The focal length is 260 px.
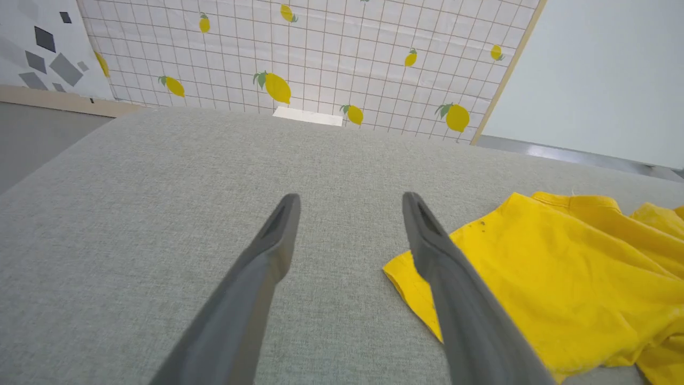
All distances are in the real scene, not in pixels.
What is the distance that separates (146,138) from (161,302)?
210 mm

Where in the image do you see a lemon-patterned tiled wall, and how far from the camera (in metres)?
[321,53], 0.737 metres

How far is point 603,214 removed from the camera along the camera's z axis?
0.230m

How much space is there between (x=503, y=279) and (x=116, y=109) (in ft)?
3.880

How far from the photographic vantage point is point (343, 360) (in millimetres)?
140

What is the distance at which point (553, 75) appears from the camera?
0.897m

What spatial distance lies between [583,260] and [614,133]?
4.164 feet

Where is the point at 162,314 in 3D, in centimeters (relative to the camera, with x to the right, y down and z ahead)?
(-10.4, 7.7, 14.5)

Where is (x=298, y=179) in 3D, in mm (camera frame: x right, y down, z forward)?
(-42, -3, 249)

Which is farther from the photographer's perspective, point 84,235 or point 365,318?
point 84,235

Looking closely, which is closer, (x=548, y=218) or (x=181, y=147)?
(x=548, y=218)

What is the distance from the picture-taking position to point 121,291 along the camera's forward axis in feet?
0.500

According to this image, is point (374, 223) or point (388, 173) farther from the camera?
point (388, 173)

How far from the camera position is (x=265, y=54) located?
2.441 ft

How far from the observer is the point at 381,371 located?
0.138 metres

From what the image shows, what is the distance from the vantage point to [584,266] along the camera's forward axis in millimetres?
196

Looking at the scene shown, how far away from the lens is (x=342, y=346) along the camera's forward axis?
14.5cm
